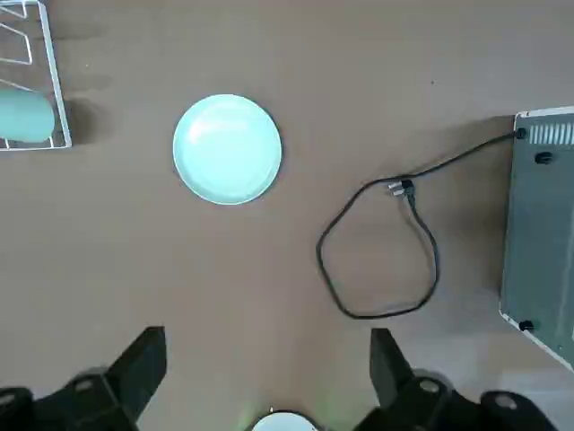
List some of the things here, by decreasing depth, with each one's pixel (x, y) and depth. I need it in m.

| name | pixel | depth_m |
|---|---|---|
| light turquoise plate | [227, 150] | 0.607 |
| white wire dish rack | [27, 56] | 0.580 |
| light turquoise cup | [25, 116] | 0.470 |

